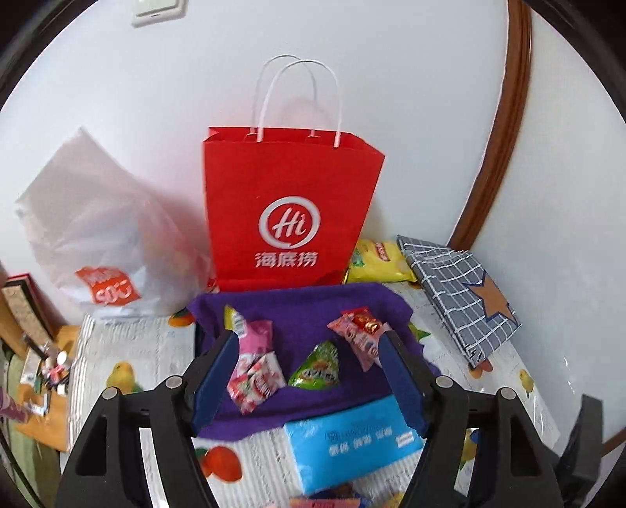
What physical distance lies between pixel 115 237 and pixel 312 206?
0.835ft

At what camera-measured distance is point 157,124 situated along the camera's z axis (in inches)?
10.57

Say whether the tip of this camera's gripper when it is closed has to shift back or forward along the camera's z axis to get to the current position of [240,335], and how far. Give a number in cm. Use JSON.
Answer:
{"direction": "forward", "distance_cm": 15.4}

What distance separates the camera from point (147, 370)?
0.901 feet

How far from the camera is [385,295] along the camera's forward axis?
1.395ft

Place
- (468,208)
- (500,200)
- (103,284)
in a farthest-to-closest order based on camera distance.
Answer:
(468,208) > (500,200) > (103,284)

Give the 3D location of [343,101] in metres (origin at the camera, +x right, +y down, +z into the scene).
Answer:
(0.060, -0.295, 0.336)

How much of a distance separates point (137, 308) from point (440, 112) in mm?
689

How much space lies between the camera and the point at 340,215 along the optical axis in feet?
1.093

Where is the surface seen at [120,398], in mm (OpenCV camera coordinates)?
(-67, 45, 56)

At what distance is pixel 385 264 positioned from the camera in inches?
19.02

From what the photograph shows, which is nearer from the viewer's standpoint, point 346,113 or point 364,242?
point 346,113

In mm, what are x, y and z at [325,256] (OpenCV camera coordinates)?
(26, -23, 383)

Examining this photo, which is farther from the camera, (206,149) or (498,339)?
(498,339)

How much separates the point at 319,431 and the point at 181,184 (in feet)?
1.366

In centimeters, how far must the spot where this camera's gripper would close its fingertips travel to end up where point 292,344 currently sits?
23.9

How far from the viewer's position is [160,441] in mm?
44

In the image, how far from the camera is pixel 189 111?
0.276m

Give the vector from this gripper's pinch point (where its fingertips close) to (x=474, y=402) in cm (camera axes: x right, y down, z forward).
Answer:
(5.6, 1.0, -7.3)

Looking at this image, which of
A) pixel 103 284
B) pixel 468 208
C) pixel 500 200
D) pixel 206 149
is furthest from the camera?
pixel 468 208

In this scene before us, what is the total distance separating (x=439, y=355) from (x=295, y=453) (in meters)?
0.309

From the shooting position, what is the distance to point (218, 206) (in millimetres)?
280

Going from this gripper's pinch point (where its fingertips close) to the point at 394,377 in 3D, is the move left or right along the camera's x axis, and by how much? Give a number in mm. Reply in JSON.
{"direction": "right", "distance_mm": 35}

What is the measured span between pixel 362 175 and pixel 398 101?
0.234 metres

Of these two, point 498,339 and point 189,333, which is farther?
point 498,339

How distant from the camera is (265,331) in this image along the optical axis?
0.307m

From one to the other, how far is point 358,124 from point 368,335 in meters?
0.363
